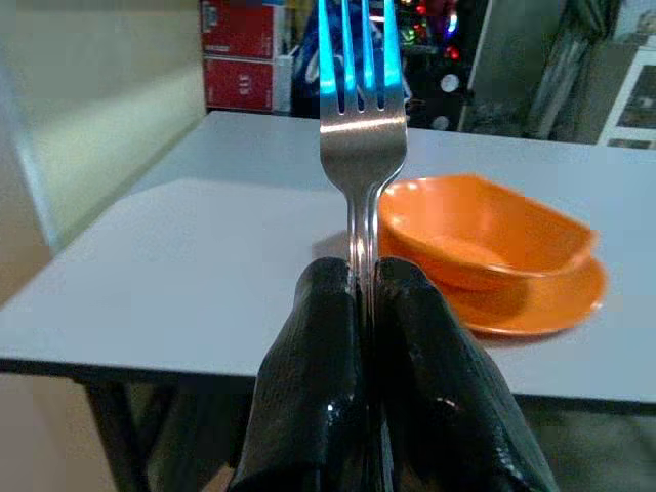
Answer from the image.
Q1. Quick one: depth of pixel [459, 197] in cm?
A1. 42.5 centimeters

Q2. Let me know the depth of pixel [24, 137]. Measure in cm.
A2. 36.1 centimeters

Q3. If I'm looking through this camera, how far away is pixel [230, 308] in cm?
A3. 32.3 centimeters

